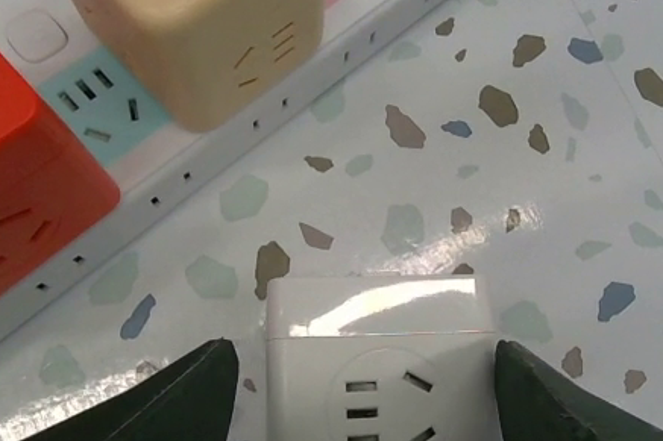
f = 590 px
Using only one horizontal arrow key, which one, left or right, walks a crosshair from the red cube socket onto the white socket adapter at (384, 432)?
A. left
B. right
B.
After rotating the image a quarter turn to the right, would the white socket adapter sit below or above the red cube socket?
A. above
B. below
B.
